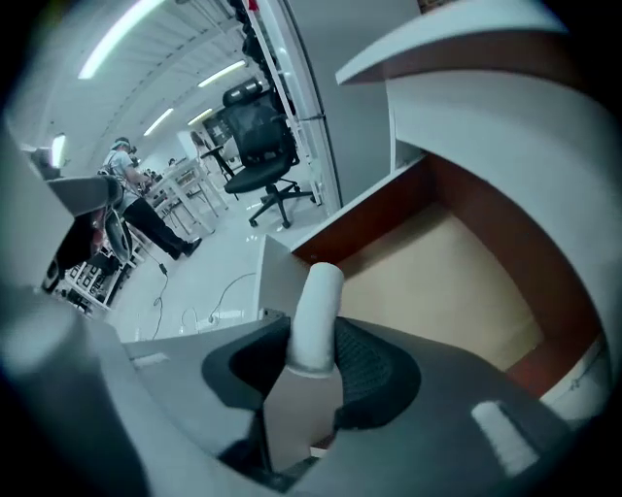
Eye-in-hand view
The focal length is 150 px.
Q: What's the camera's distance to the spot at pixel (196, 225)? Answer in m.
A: 1.82 m.
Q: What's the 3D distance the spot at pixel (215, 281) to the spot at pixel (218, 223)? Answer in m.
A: 0.92 m.
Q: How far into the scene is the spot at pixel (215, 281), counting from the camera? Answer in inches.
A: 40 in.
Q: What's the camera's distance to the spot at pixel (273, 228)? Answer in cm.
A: 124 cm.
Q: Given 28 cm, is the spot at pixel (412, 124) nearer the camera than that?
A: Yes.
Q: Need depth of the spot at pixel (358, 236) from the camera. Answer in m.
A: 0.26 m.
